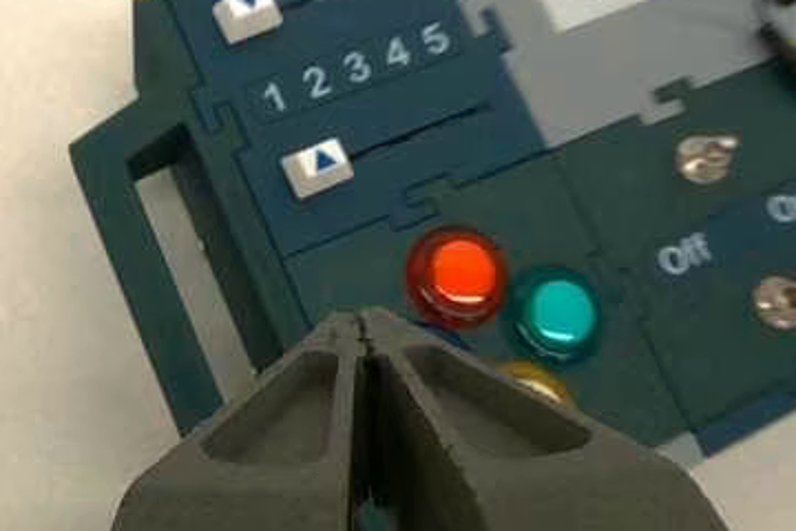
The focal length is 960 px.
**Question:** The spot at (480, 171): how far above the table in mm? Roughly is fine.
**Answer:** It's 87 millimetres up.

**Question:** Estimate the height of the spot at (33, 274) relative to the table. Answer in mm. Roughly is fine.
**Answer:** It's 0 millimetres up.

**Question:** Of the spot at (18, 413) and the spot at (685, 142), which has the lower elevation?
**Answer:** It's the spot at (18, 413).

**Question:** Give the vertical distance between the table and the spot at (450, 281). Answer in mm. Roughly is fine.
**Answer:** Its height is 95 millimetres.

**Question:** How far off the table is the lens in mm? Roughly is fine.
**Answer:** It's 374 millimetres up.

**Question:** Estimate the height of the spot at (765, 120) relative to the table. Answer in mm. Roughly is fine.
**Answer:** It's 86 millimetres up.

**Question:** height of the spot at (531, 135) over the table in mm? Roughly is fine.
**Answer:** It's 87 millimetres up.

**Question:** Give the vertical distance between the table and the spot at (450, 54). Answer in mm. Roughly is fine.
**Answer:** Its height is 87 millimetres.

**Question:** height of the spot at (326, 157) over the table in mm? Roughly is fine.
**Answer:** Its height is 93 millimetres.

